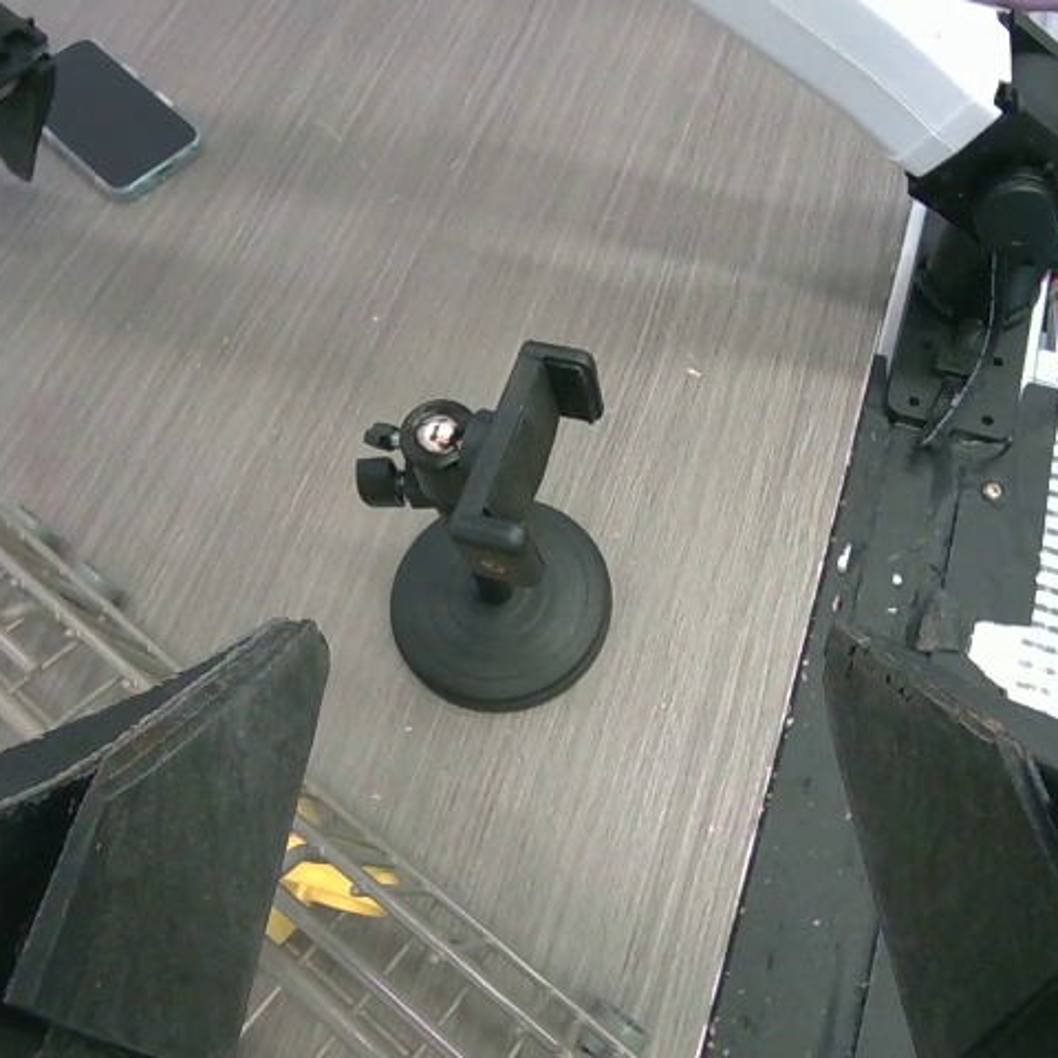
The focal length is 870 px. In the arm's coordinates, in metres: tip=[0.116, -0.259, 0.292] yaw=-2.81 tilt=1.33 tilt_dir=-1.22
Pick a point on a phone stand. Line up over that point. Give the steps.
Phone stand: pixel (488, 618)
Going straight down, the gripper lands at: (606, 834)
Error right in the image ≈ -0.056 m
Error up in the image ≈ 0.099 m
Image right, in the arm's axes = (cos(yaw), sin(yaw)) = (cos(-2.81), sin(-2.81)) = (-0.946, -0.326)
Image up, in the arm's axes = (-sin(yaw), cos(yaw)) = (0.326, -0.946)
Move = error right × image right + error up × image up = -0.056 × (-0.946, -0.326) + 0.099 × (0.326, -0.946) = (0.085, -0.075) m
Target = tip + move = (0.116, -0.259) + (0.085, -0.075) = (0.201, -0.334) m
Distance to move = √(0.085² + (-0.075)²) = 0.113 m
Lined up to begin with (within 0.02 m)? 0.113 ≥ 0.02, so no
